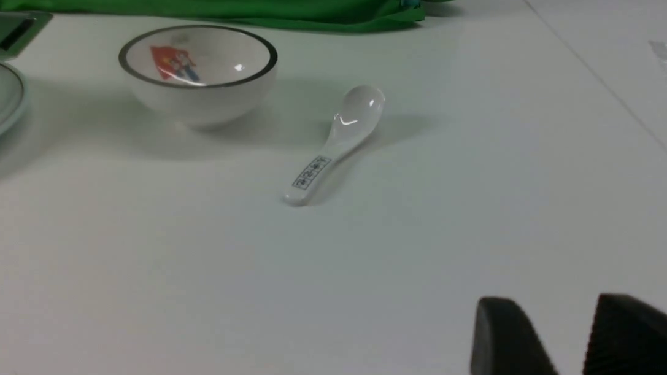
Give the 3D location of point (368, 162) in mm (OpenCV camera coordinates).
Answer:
(26, -19, 414)

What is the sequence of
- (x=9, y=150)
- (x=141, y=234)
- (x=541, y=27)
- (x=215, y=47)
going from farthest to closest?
(x=541, y=27) → (x=215, y=47) → (x=9, y=150) → (x=141, y=234)

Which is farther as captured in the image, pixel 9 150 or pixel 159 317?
pixel 9 150

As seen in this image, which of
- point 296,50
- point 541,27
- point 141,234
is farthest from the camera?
point 541,27

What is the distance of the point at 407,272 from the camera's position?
325 millimetres

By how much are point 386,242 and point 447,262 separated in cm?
3.9

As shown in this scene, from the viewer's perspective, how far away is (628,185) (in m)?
0.418

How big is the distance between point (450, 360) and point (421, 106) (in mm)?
268

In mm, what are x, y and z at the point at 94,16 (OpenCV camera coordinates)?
(-254, -182, 601)

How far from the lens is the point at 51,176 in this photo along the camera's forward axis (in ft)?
1.213

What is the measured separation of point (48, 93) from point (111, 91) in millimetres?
47

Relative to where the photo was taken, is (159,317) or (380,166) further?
(380,166)

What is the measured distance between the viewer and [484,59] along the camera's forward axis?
59.3cm

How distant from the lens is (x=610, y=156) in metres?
0.451

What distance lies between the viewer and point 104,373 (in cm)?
25.7

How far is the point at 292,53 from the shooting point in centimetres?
56.8

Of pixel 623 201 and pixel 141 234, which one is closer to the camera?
pixel 141 234

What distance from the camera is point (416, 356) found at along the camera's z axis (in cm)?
27.9

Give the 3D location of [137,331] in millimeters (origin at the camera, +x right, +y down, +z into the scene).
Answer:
(-97, 71, 276)

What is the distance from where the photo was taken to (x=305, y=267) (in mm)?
321

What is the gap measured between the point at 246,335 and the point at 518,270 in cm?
16.6

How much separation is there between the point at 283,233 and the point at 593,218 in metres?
0.214

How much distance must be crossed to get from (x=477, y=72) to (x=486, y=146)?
0.474 feet
